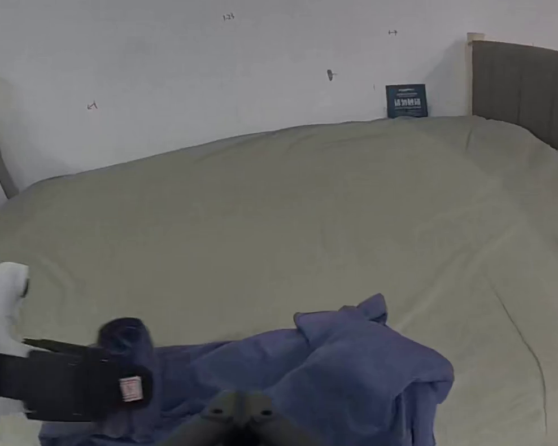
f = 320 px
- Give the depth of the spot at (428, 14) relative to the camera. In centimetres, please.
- 105.8 cm.
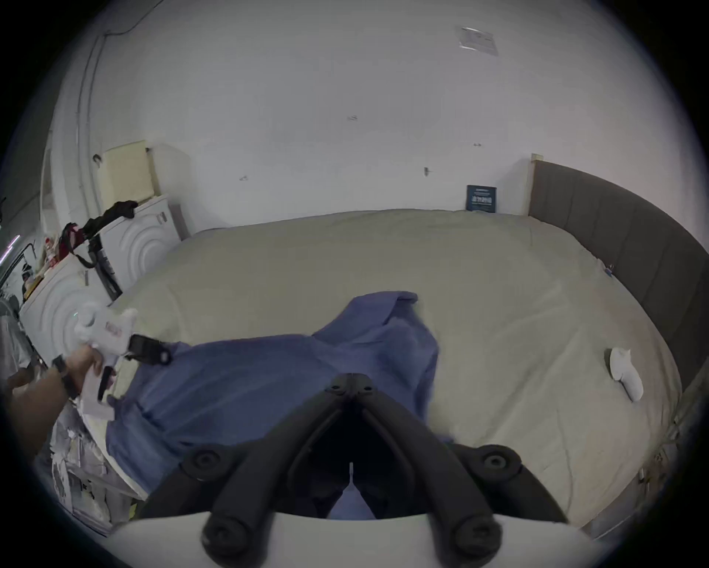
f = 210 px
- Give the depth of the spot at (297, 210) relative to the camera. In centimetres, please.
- 109.3 cm.
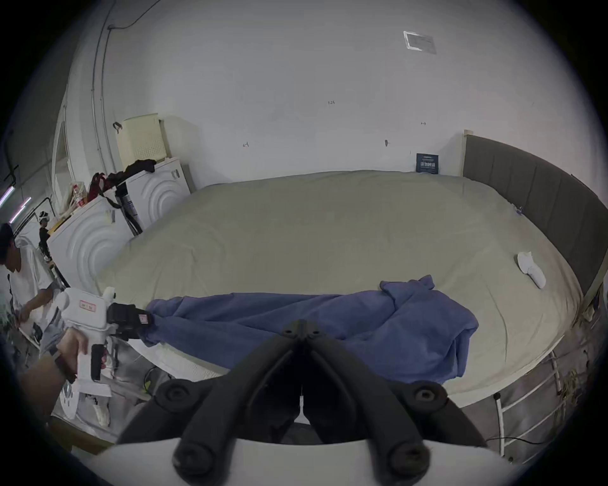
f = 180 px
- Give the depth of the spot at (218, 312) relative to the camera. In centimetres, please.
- 29.0 cm.
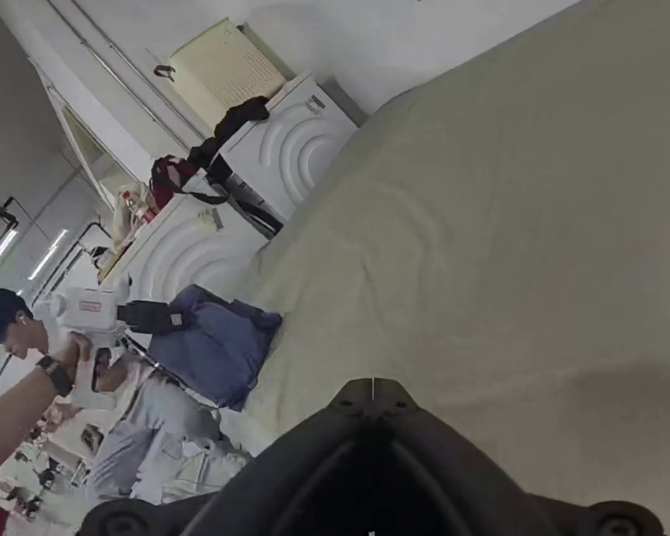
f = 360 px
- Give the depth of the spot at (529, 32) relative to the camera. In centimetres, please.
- 71.5 cm.
